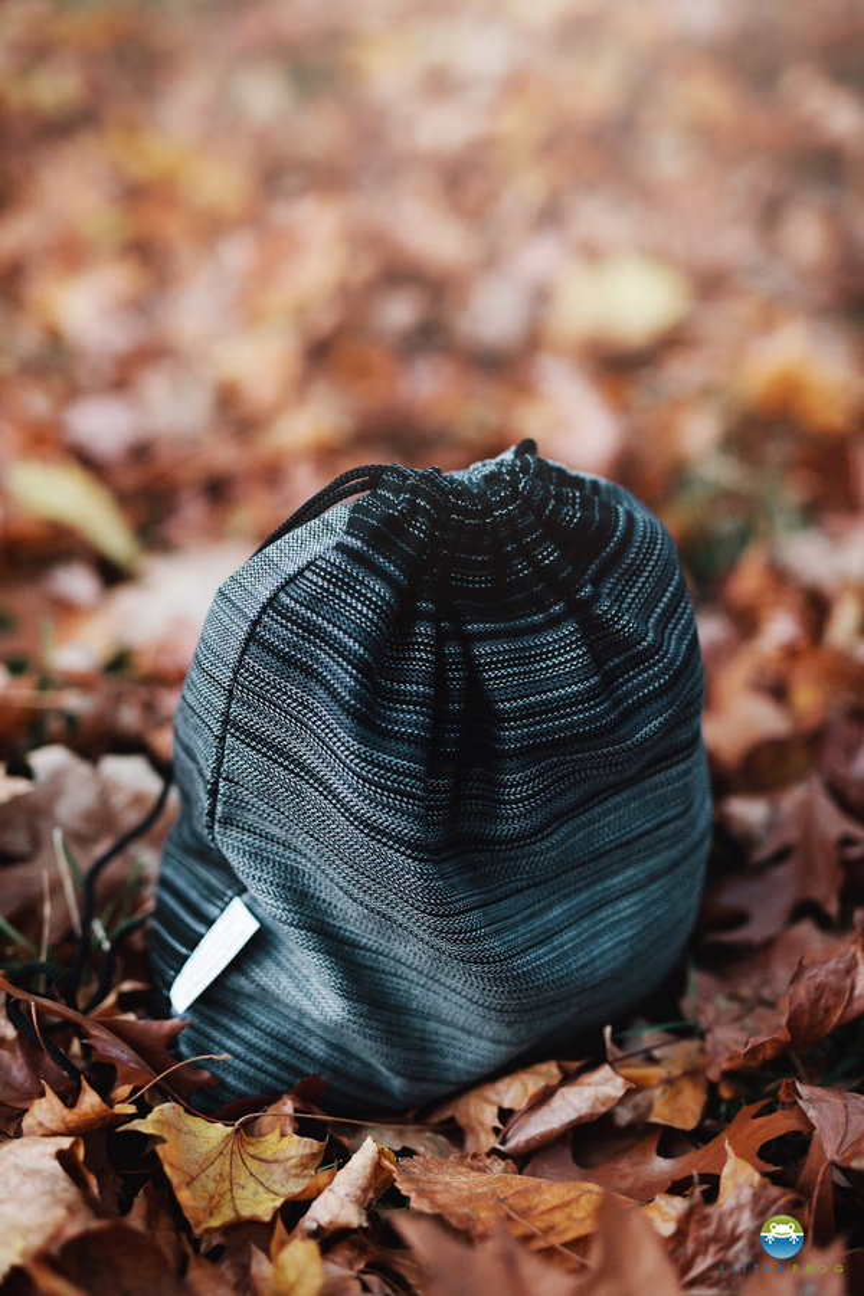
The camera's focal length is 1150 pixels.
I need the actual distance from the maple leaf at pixel 498,1200 to the white woven tag at pixel 213,954, not the on-screen one. A rough figure will do.
=> 17 cm
Distance of the fallen leaf at pixel 702,1161 relative to the drawstring bag at pixel 434,782? A rough figure will do.
=> 22 cm
What distance separates the spot at 566,575 from the spot at 516,730? A rough figure will do.
=> 8 cm
How far into the scene is the maple leaf at pixel 498,1200, counting from the camera? A rough figure will do.
=> 50 cm
Tell me the distance between the camera and the drawstring bag at pixel 434,782. A rough figure will do.
=> 49 cm
Say the depth of the fallen leaf at pixel 702,1161. A rough figure will do.
=> 53 cm
How far is the white woven tag from where the picture was taken? A rough figure will do.
=> 55 cm
